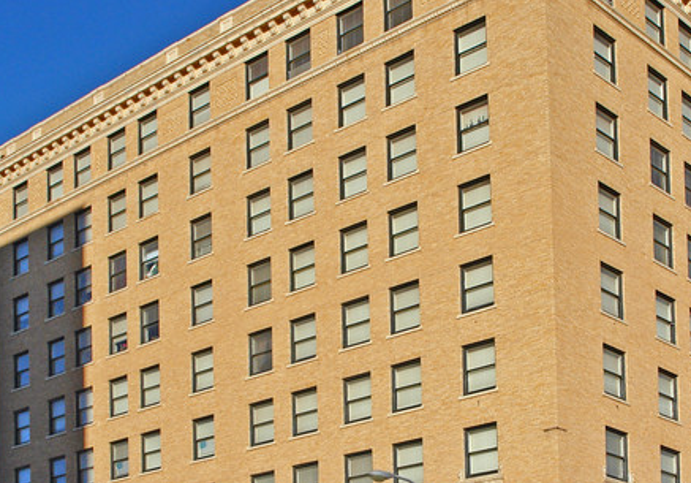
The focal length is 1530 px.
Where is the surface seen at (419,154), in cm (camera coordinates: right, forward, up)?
(278, 5707, 325)

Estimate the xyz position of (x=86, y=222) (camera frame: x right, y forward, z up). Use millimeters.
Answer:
(-12506, 75674, 899)

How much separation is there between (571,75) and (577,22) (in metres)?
2.34

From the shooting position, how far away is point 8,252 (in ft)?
269

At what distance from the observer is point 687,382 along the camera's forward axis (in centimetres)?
5792

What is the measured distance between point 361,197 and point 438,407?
9509 mm

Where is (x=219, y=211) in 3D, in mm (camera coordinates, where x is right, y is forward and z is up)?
(-5390, 66459, 1280)

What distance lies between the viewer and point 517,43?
54014mm

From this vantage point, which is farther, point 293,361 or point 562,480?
point 293,361

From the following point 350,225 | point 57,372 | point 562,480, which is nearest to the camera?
point 562,480

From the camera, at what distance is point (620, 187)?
55787 mm

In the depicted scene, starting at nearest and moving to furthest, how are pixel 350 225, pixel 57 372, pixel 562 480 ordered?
pixel 562 480
pixel 350 225
pixel 57 372

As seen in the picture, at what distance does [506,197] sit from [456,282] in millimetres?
3756

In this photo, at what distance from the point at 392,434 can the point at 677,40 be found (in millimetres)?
20173

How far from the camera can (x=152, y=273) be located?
70204 millimetres

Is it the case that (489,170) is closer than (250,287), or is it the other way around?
(489,170)

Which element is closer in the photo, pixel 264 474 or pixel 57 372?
pixel 264 474

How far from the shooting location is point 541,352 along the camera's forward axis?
50793mm

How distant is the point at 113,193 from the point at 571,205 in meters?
28.3

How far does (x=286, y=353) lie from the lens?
61452 millimetres

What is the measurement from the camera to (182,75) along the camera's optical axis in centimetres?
7043

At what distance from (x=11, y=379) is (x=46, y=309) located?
477 cm

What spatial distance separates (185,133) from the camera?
69.7 metres
